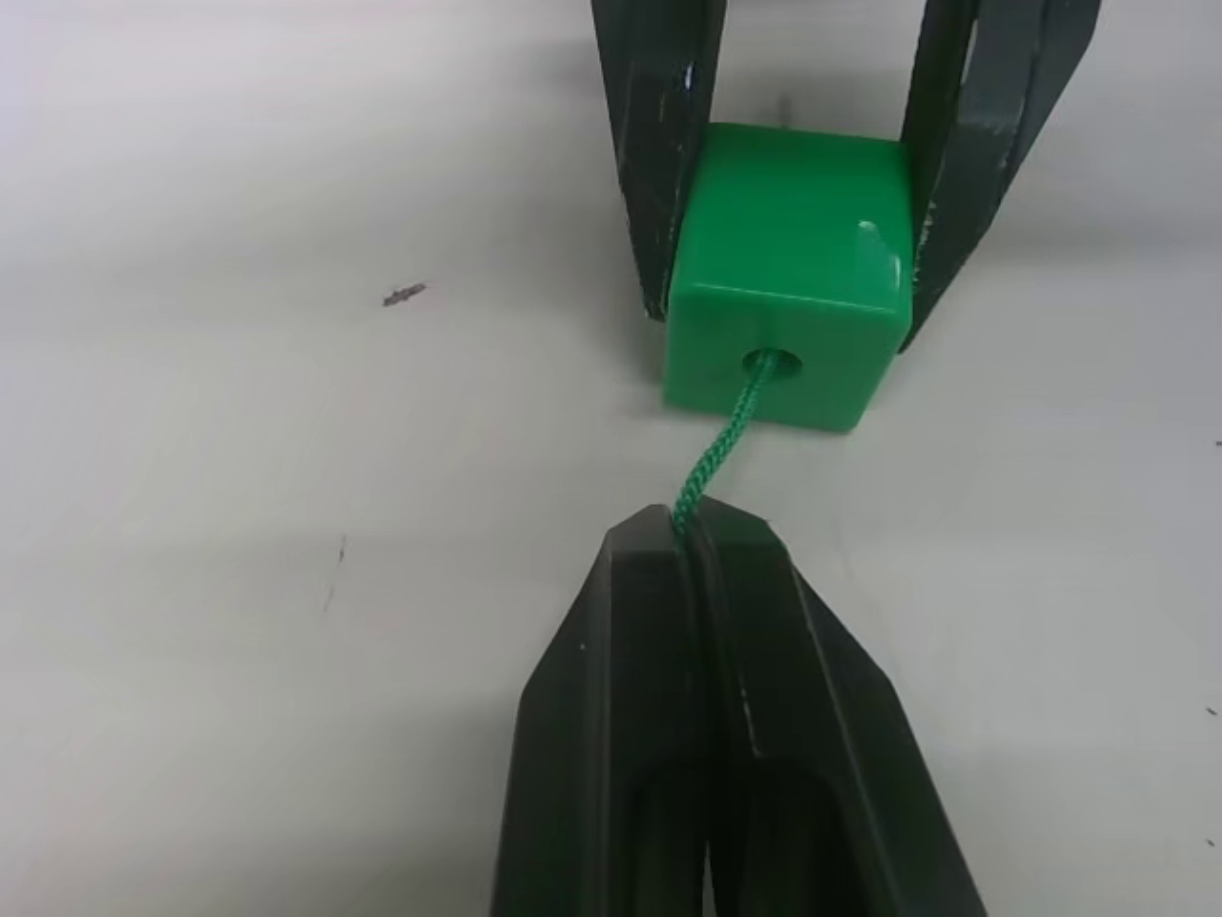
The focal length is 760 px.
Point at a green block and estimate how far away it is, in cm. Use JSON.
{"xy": [795, 239], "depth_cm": 8.9}
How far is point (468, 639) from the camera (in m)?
0.097
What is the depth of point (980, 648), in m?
0.093
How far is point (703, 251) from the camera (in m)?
0.089
